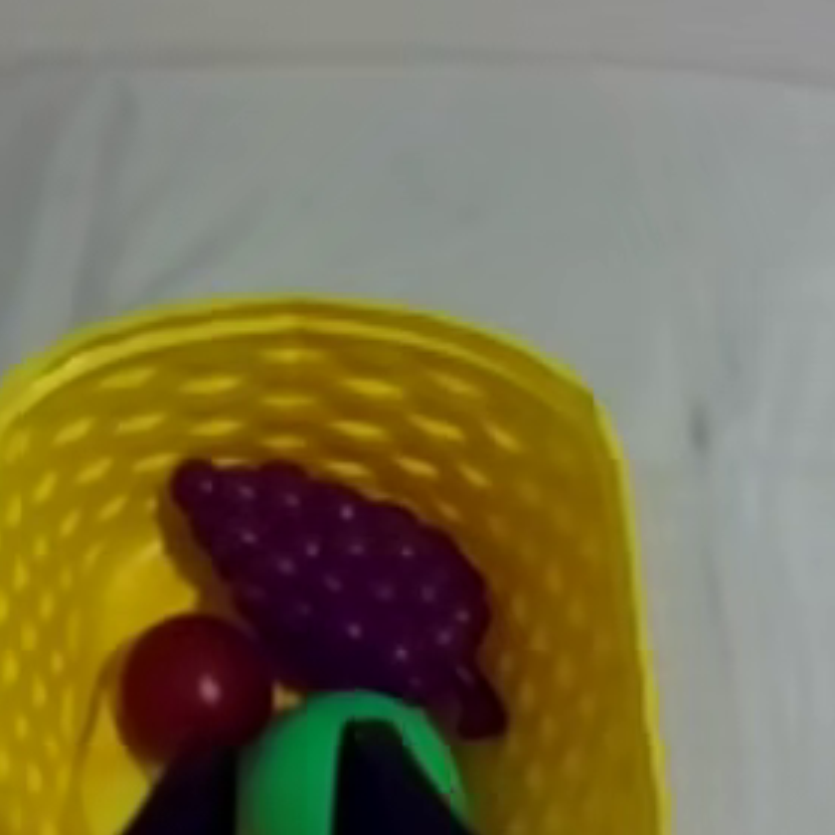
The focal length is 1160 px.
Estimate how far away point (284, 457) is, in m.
0.39
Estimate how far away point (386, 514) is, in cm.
38.3
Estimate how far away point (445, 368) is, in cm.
35.4
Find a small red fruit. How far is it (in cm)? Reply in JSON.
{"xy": [192, 684], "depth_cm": 35.7}
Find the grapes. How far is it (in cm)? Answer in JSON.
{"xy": [332, 580], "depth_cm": 36.7}
